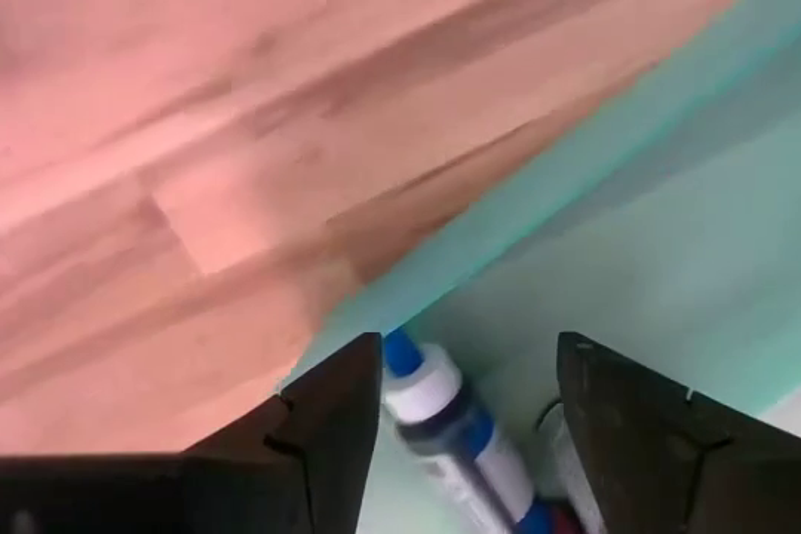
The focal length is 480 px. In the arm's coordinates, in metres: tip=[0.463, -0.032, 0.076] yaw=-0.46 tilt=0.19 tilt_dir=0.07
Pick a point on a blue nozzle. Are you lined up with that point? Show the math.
Blue nozzle: at (402, 355)
Going straight down, the gripper lands at: (422, 263)
Gap right in the picture ≈ -0.009 m
Gap up in the picture ≈ -0.028 m
Picture right, in the arm's axes = (cos(yaw), sin(yaw)) = (cos(-0.46), sin(-0.46)) = (0.896, -0.444)
Picture up, in the arm's axes = (-sin(yaw), cos(yaw)) = (0.444, 0.896)
Move = gap right × picture right + gap up × picture up = -0.009 × (0.896, -0.444) + (-0.028) × (0.444, 0.896) = (-0.020, -0.021) m
Goal = tip + move = (0.463, -0.032) + (-0.020, -0.021) = (0.443, -0.053) m
Length of the move = √((-0.020)² + (-0.021)²) = 0.029 m
Lined up (within 0.02 m)? 0.029 ≥ 0.02, so no
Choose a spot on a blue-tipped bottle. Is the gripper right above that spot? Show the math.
Blue-tipped bottle: at (462, 447)
Going straight down, the gripper lands at: (422, 263)
Gap right in the picture ≈ 0.011 m
Gap up in the picture ≈ -0.062 m
Picture right, in the arm's axes = (cos(yaw), sin(yaw)) = (cos(-0.46), sin(-0.46)) = (0.896, -0.444)
Picture up, in the arm's axes = (-sin(yaw), cos(yaw)) = (0.444, 0.896)
Move = gap right × picture right + gap up × picture up = 0.011 × (0.896, -0.444) + (-0.062) × (0.444, 0.896) = (-0.018, -0.060) m
Goal = tip + move = (0.463, -0.032) + (-0.018, -0.060) = (0.445, -0.092) m
Length of the move = √((-0.018)² + (-0.060)²) = 0.063 m
Lined up (within 0.02 m)? 0.063 ≥ 0.02, so no
